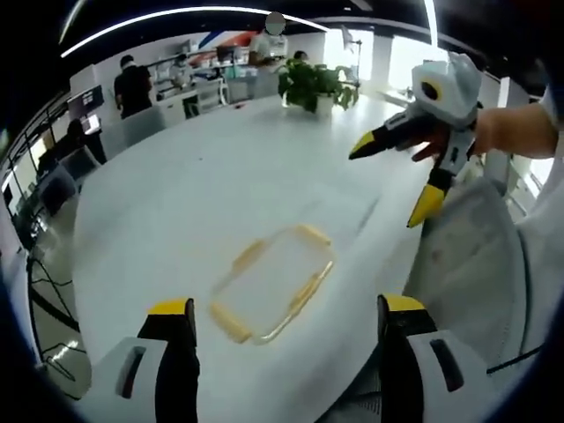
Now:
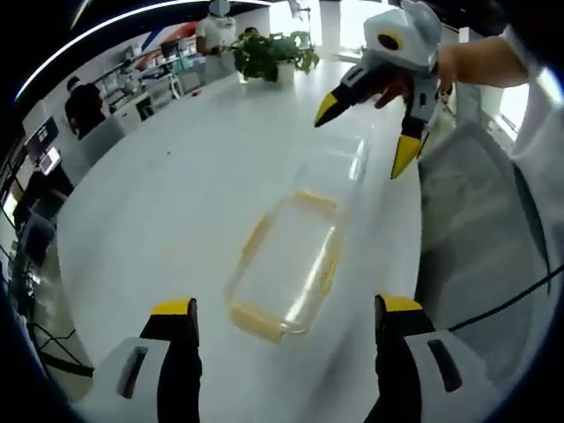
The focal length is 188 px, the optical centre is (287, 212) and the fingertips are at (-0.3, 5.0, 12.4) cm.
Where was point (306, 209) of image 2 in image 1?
[302, 241]
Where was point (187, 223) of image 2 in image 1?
[198, 225]
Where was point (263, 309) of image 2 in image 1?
[238, 315]
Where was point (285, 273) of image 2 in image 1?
[267, 290]
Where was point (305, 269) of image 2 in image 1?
[285, 292]
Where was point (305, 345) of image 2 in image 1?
[264, 353]
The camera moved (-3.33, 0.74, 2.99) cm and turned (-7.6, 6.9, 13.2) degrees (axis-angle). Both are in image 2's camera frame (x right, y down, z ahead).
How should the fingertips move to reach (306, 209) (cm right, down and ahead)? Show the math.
In image 1: (302, 241)
Lens distortion: small
Without the rotation = (302, 241) rotated by (7.6, -6.9, -13.2) degrees = (283, 214)
Disparity in x = 283 − 306 = -23 px
Pixels from centre = 283 − 287 = -4 px
Depth = (focal length × move right − pixels from centre × move ahead) / disparity = (188 × (-3.33) − (-4) × 2.99) / (-23) = (-626.04 − (-11.96)) / (-23) = -614.08 / (-23) = 26.7 cm
Right of the camera = (x − centre x) × depth / focal length = (306 − 287) × 26.7 / 188 = 2.7 cm
Down from the camera = (y − centre y) × depth / focal length = (209 − 212) × 26.7 / 188 = -0.4 cm
From the fingertips = (right, down, depth) − fingertips = (2.7, -0.4, 26.7) − (-0.3, 5.0, 12.4) = (3.0, -5.4, 14.3) cm
Is that point where the fingertips would close? no
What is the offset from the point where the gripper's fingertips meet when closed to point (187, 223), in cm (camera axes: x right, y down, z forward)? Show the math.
In image 1: (198, 225)
Lens distortion: too large to triangulate
Depth ≈ 27.1 cm
Right of the camera ≈ -16.1 cm
Down from the camera ≈ 1.8 cm
From the fingertips = (right, down, depth) − fingertips = (-16.1, 1.8, 27.1) − (-0.3, 5.0, 12.4) = (-15.8, -3.2, 14.7) cm
Is that point where the fingertips would close? no
